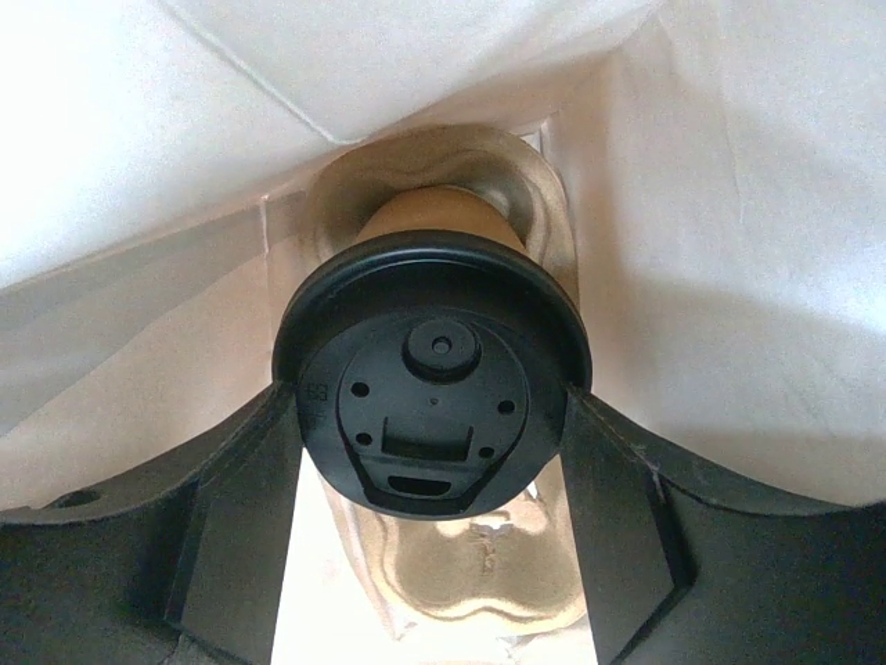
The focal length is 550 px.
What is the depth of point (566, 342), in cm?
14.4
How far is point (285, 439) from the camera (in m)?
0.130
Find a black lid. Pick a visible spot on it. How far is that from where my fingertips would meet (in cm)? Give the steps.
Where the fingertips would meet: pixel (432, 402), depth ≈ 14.9 cm
Black lid: pixel (432, 369), depth ≈ 14.5 cm
Ahead = object depth - fingertip depth = 14.5 - 14.9 = -0.4 cm
Right of the fingertips ≈ 0.0 cm
Down from the fingertips ≈ -0.9 cm
Total distance = sqrt(ahead^2 + right^2 + down^2) = sqrt((-0.4)^2 + 0.0^2 + (-0.9)^2) = 1.0 cm
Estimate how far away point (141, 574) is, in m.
0.067
